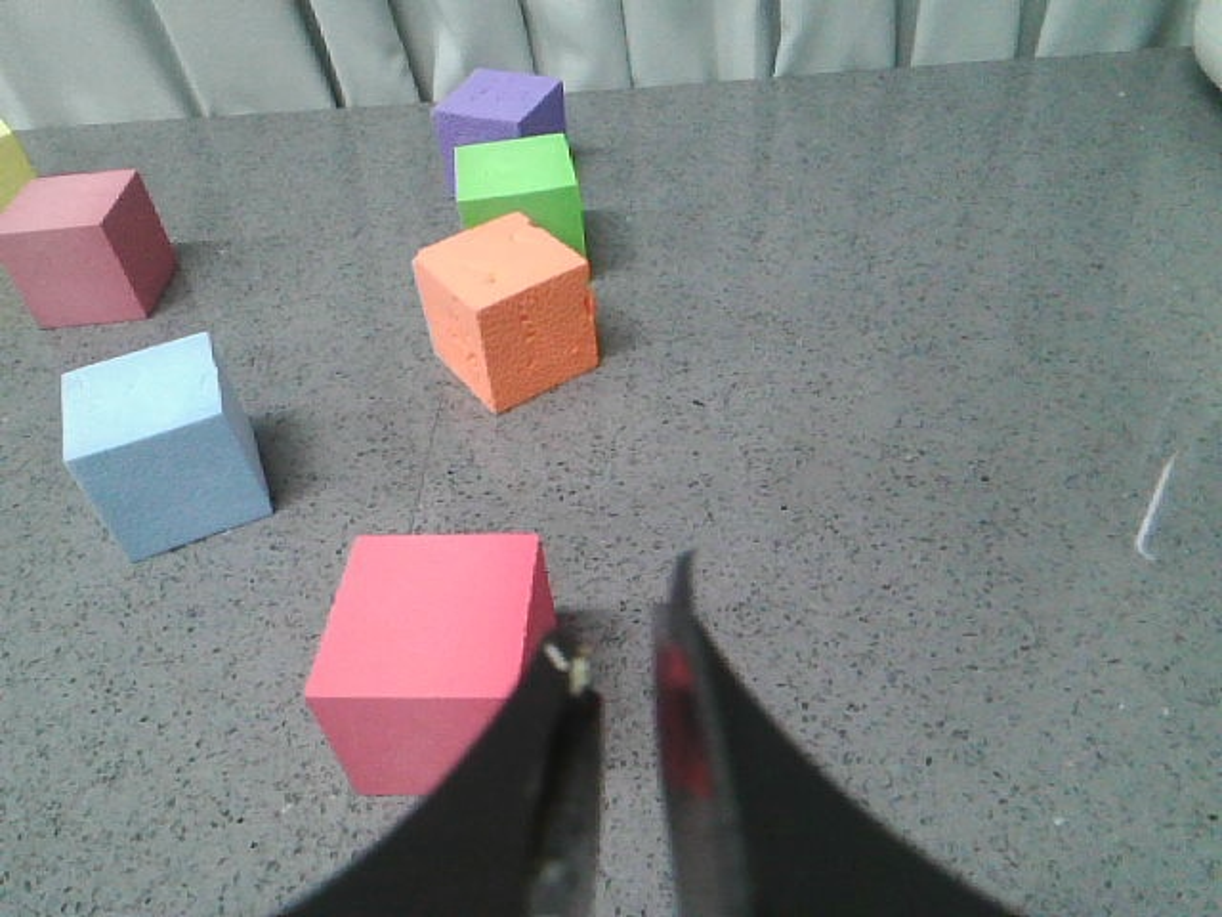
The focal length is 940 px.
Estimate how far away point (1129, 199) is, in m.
0.53
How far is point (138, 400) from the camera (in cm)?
37.7
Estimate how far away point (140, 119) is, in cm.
72.3
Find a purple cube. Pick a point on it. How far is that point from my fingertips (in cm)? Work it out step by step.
Where the fingertips would meet: pixel (629, 694), depth ≈ 11.7 cm
Purple cube: pixel (499, 104), depth ≈ 55.2 cm
Forward = object depth − fingertip depth = 55.2 − 11.7 = 43.5 cm
Right of the fingertips ≈ -6.5 cm
Down from the fingertips ≈ -22.6 cm
Distance = √(forward² + right² + down²) = √(43.5² + (-6.5)² + (-22.6)²) = 49.4 cm
